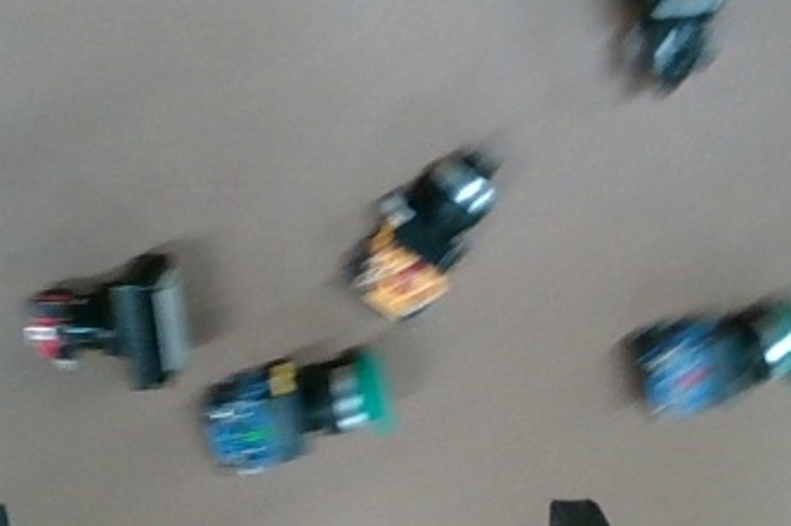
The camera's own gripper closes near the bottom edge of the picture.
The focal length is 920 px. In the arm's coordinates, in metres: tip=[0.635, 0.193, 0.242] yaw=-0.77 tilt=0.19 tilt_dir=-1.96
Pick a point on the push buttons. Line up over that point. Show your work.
Push buttons: at (289, 413)
Spot straight below the gripper: (272, 166)
Offset right in the picture ~ 0.003 m
Offset up in the picture ~ -0.103 m
Picture right, in the arm's axes = (cos(yaw), sin(yaw)) = (cos(-0.77), sin(-0.77)) = (0.718, -0.696)
Picture up, in the arm's axes = (-sin(yaw), cos(yaw)) = (0.696, 0.718)
Move = offset right * picture right + offset up * picture up = 0.003 * (0.718, -0.696) + (-0.103) * (0.696, 0.718) = (-0.070, -0.076) m
New position = tip + move = (0.635, 0.193) + (-0.070, -0.076) = (0.565, 0.117) m
Distance to move = sqrt((-0.070)**2 + (-0.076)**2) = 0.103 m
Lined up already (within 0.02 m)? 0.103 >= 0.02, so no
